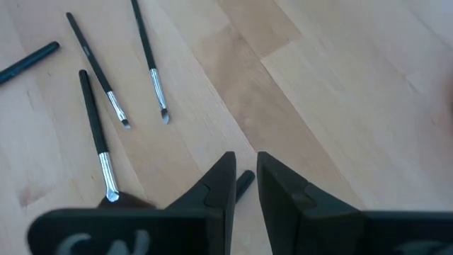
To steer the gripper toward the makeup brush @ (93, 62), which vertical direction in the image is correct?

up

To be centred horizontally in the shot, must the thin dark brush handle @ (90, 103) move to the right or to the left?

right

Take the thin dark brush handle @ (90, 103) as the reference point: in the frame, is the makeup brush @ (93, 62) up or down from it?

up

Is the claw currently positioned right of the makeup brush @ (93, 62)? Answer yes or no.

yes

